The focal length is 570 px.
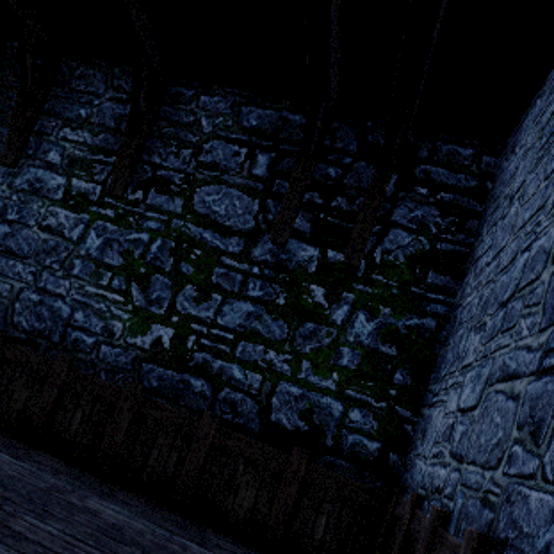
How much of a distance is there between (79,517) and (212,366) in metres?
2.64

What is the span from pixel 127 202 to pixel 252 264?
187 cm

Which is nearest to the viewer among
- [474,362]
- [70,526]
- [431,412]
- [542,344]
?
[542,344]

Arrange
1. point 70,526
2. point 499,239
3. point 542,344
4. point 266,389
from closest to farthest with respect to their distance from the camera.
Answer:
point 542,344
point 70,526
point 499,239
point 266,389

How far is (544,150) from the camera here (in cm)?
469

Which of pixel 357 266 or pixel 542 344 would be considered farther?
pixel 357 266

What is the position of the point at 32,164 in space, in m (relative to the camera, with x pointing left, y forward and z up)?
(3.39, 7.53, 1.56)

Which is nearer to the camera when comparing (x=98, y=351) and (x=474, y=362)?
(x=474, y=362)

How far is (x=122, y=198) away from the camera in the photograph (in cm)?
721

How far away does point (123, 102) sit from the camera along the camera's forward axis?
7.66 metres

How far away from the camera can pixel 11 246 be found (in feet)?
23.7

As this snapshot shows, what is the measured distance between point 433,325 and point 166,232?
3313mm

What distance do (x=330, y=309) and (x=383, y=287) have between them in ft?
2.09

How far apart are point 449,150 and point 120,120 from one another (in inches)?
165

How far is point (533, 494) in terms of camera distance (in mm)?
2456

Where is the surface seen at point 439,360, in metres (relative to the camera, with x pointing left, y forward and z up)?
(-1.64, 6.26, -0.88)

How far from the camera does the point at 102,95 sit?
772 centimetres

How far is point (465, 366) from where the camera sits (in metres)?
4.75

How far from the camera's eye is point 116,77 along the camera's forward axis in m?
7.77

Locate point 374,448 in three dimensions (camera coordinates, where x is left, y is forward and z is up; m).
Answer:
(-1.00, 6.25, -1.83)

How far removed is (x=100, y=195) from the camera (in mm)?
7314

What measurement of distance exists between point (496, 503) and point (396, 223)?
4386 mm

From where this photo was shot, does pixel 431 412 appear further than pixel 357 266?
No
